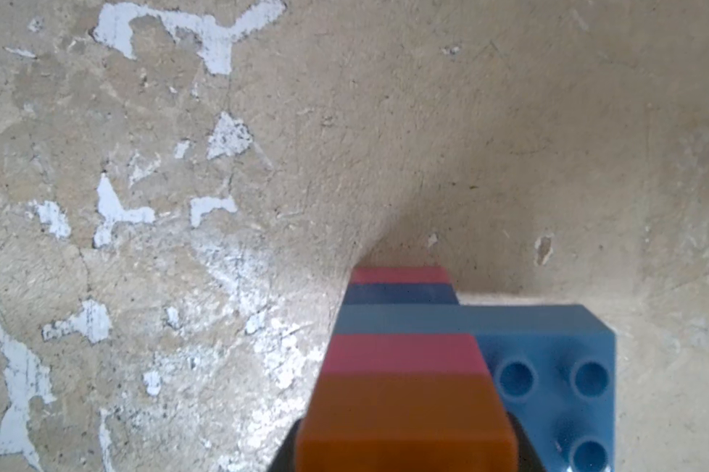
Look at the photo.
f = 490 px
How far away is the orange lego brick located at (407, 441) from the hand's fingertips? A rough figure will do. Tell me briefly.
The fingertips are 3cm from the orange lego brick located at (407, 441).
